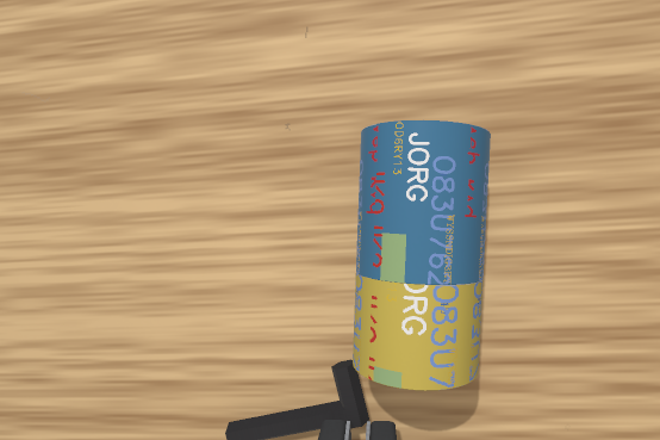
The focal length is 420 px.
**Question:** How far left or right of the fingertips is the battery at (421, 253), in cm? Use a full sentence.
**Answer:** Compared with the fingertips, the battery at (421, 253) sits off to the side by 1.5 cm to the right.

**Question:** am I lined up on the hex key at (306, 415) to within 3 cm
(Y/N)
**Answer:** Y

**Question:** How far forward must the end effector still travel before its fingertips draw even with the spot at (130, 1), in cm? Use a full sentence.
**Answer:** The remaining forward travel before the fingers are even with the spot at (130, 1) is 7.0 cm.

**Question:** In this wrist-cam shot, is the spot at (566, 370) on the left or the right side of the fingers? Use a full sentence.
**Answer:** Compared with the jaws, the spot at (566, 370) is off to the right.

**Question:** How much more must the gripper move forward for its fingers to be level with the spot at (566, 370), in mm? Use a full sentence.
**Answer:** Ignoring sideways offset, the spot at (566, 370) is ahead of the fingertips along the tool axis by 10 mm.

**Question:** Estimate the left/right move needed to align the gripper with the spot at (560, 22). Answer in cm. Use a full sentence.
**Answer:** Compared with the fingertips, the spot at (560, 22) sits off to the side by 5.5 cm to the right.

